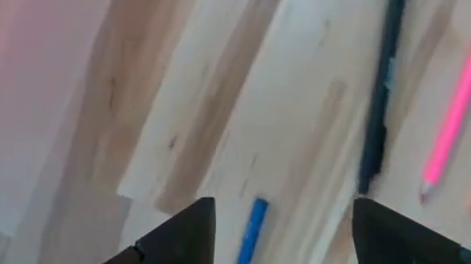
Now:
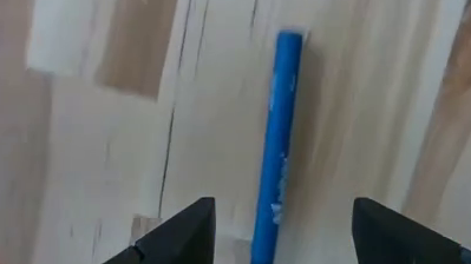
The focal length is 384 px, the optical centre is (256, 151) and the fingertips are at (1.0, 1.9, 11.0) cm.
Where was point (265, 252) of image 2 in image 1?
out of view
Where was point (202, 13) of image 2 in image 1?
[218, 180]
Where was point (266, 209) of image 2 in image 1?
out of view
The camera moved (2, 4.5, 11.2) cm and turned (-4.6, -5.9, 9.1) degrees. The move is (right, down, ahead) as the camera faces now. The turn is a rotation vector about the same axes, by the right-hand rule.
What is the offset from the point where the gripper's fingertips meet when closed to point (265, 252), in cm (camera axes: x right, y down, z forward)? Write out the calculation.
Same point in image 1: out of view, so can't triangulate
Depth by eye ~ 12.7 cm
Right of the camera = (x - centre x) * depth / focal length = (265 - 256) * 12.7 / 384 = 0.3 cm
Down from the camera = (y - centre y) * depth / focal length = (252 - 151) * 12.7 / 384 = 3.3 cm
From the fingertips = (right, down, depth) - fingertips = (0.3, 3.3, 12.7) - (1.0, 1.9, 11.0) = (-0.7, 1.4, 1.7) cm
Would closing now pinch that exact spot? no
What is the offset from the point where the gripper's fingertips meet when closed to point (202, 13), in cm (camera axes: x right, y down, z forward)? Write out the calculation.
Same point in image 1: (218, 180)
Lens distortion: small
Corrected for the turn = (218, 180) rotated by (4.6, 5.9, -9.1) degrees = (260, 152)
Parallax in y = 152 - 13 = 139 px
Pixels from centre = 152 - 151 = 1 px
Depth = (focal length * move down - pixels from centre * move ahead) / parallax = (384 * 4.5 - 1 * 11.2) / 139 = (1728 - 11.2) / 139 = 1716.8 / 139 = 12.4 cm
Right of the camera = (x - centre x) * depth / focal length = (202 - 256) * 12.4 / 384 = -1.7 cm
Down from the camera = (y - centre y) * depth / focal length = (13 - 151) * 12.4 / 384 = -4.5 cm
From the fingertips = (right, down, depth) - fingertips = (-1.7, -4.5, 12.4) - (1.0, 1.9, 11.0) = (-2.7, -6.4, 1.4) cm
Would closing now pinch that exact spot? no
